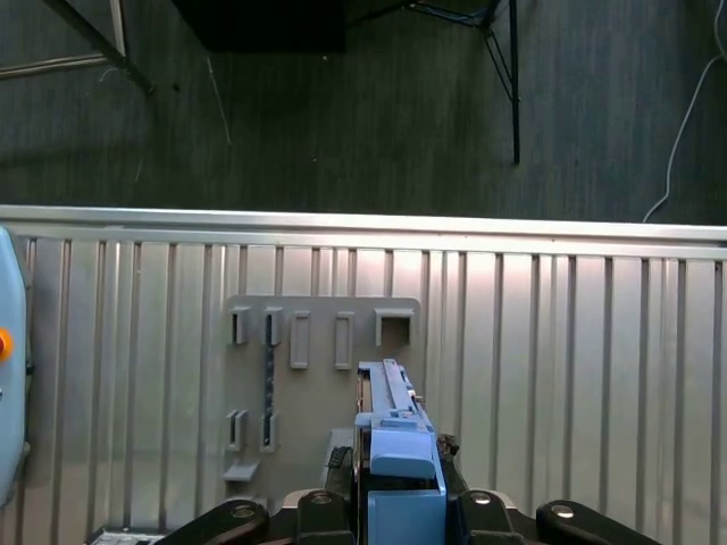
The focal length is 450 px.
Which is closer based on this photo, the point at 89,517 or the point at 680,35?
the point at 89,517

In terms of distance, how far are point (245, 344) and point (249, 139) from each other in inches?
39.40

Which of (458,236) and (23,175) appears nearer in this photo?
(458,236)

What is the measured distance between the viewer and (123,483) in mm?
487

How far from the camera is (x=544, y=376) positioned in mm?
482

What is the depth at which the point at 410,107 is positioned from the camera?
1318 millimetres

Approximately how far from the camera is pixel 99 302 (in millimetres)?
494

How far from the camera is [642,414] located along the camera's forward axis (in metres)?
0.48

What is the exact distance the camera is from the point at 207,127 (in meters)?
1.33

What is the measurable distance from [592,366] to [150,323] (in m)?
0.48

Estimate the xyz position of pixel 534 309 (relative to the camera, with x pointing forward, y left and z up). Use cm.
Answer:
(48.5, -18.5, -3.4)

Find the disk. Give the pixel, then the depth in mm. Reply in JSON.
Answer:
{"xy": [393, 419], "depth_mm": 147}

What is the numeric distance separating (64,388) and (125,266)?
0.15m

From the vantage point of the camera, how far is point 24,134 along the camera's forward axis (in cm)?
134.9

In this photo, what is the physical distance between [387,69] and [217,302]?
1.08 metres

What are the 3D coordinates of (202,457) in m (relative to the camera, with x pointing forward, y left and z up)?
(0.486, 0.175, -0.195)

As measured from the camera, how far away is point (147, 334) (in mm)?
490

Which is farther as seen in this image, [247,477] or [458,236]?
[458,236]
